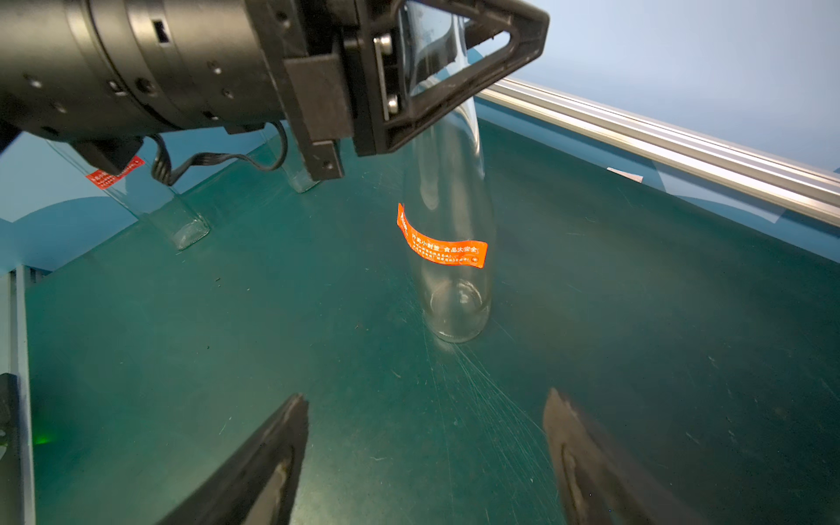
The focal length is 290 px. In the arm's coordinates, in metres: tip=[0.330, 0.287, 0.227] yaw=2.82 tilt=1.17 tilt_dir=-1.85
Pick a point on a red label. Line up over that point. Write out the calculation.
Red label: pixel (465, 252)
Where the gripper would land: (447, 477)
Offset right in the image ~ 0.025 m
Offset up in the image ~ 0.123 m
Image right, in the arm's axes = (cos(yaw), sin(yaw)) = (cos(2.82), sin(2.82)) = (-0.949, 0.316)
Image up, in the arm's axes = (-sin(yaw), cos(yaw)) = (-0.316, -0.949)
Move = offset right * image right + offset up * image up = 0.025 * (-0.949, 0.316) + 0.123 * (-0.316, -0.949) = (-0.063, -0.109) m
Target = tip + move = (0.330, 0.287) + (-0.063, -0.109) = (0.267, 0.178) m
Distance to move = sqrt((-0.063)**2 + (-0.109)**2) = 0.126 m
Already lined up (within 0.02 m)? 0.126 >= 0.02, so no
